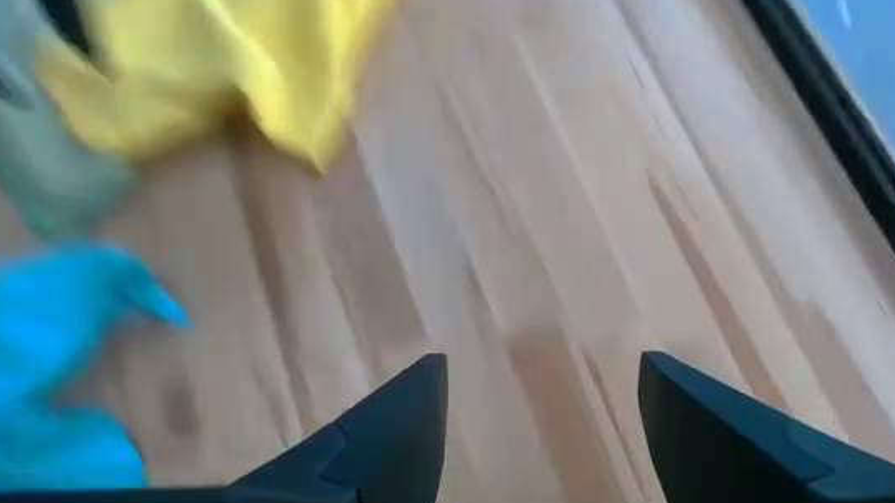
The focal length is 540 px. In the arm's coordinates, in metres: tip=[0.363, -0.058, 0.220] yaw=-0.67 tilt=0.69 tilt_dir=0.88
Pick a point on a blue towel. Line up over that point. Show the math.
Blue towel: pixel (42, 303)
Going straight down, the gripper lands at: (507, 436)
Offset right in the picture ≈ -0.265 m
Offset up in the picture ≈ 0.068 m
Picture right, in the arm's axes = (cos(yaw), sin(yaw)) = (cos(-0.67), sin(-0.67)) = (0.784, -0.621)
Picture up, in the arm's axes = (-sin(yaw), cos(yaw)) = (0.621, 0.784)
Move = offset right × picture right + offset up × picture up = -0.265 × (0.784, -0.621) + 0.068 × (0.621, 0.784) = (-0.166, 0.218) m
New position = tip + move = (0.363, -0.058) + (-0.166, 0.218) = (0.197, 0.160) m
Distance to move = √((-0.166)² + 0.218²) = 0.274 m
Already lined up (within 0.02 m)? 0.274 ≥ 0.02, so no
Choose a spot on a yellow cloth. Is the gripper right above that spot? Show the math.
Yellow cloth: pixel (209, 45)
Going straight down, the gripper lands at: (507, 436)
Offset right in the picture ≈ -0.195 m
Offset up in the picture ≈ 0.240 m
Picture right, in the arm's axes = (cos(yaw), sin(yaw)) = (cos(-0.67), sin(-0.67)) = (0.784, -0.621)
Picture up, in the arm's axes = (-sin(yaw), cos(yaw)) = (0.621, 0.784)
Move = offset right × picture right + offset up × picture up = -0.195 × (0.784, -0.621) + 0.240 × (0.621, 0.784) = (-0.004, 0.309) m
New position = tip + move = (0.363, -0.058) + (-0.004, 0.309) = (0.359, 0.251) m
Distance to move = √((-0.004)² + 0.309²) = 0.309 m
Lined up (within 0.02 m)? 0.309 ≥ 0.02, so no
